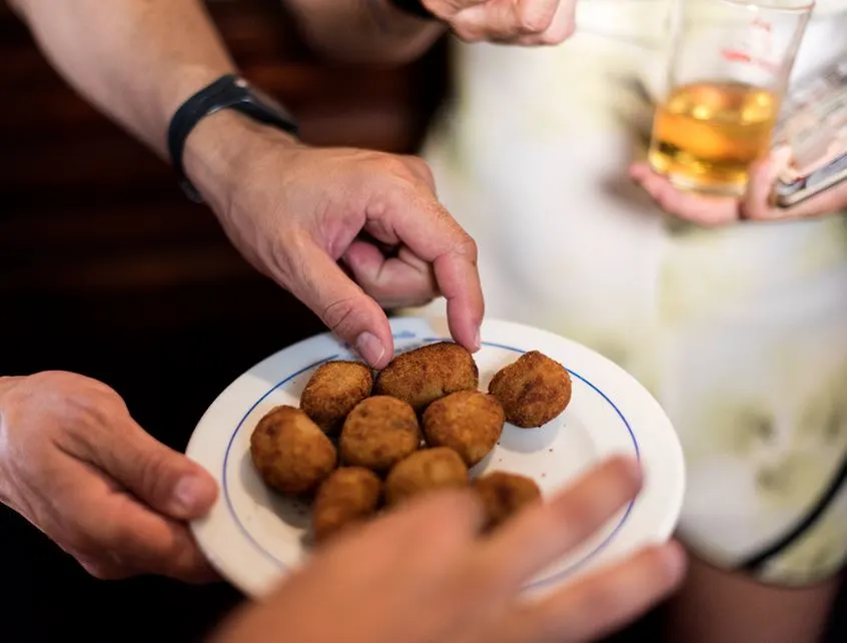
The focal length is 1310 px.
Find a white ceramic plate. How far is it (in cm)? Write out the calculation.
Position in the image: (536, 454)
Edges: (191, 458), (676, 438)
Size in the image = √((676 - 191)² + (458 - 438)²) = 485 px
True size ≈ 20.3 cm
Distance from the camera = focal length × true size / size in the image = 1310 × 20.3 / 485 = 54.8 cm
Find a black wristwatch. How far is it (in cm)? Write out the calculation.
Position in the image: (216, 102)
Edges: (167, 145), (266, 94)
Size in the image = √((266 - 167)² + (145 - 94)²) = 111 px
True size ≈ 5.6 cm
Distance from the camera = focal length × true size / size in the image = 1310 × 5.6 / 111 = 66.1 cm
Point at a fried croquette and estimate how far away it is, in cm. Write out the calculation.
Position in the image: (429, 374)
Edges: (375, 386), (476, 364)
Size in the image = √((476 - 375)² + (386 - 364)²) = 103 px
True size ≈ 4.5 cm
Distance from the camera = focal length × true size / size in the image = 1310 × 4.5 / 103 = 57.2 cm
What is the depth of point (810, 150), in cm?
63.2
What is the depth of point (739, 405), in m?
0.737
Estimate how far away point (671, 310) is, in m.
0.732
